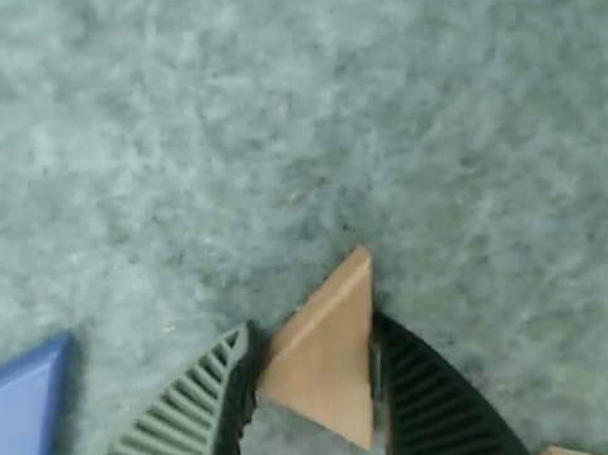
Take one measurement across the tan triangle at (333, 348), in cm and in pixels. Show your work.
Physical size ≈ 1.9 cm
Endpoints: (269, 349), (369, 348)
Apparent size = √((369 - 269)² + (349 - 348)²) = 100 px
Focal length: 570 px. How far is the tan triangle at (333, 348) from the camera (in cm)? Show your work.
Distance from the camera = focal length × physical size / apparent size = 570 × 1.9 / 100 = 10.8 cm
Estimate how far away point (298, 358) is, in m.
0.109
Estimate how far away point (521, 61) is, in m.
0.093
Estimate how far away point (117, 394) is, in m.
0.118
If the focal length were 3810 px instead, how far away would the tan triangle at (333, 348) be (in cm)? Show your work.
Distance from the camera = focal length × physical size / apparent size = 3810 × 1.9 / 100 = 72.4 cm
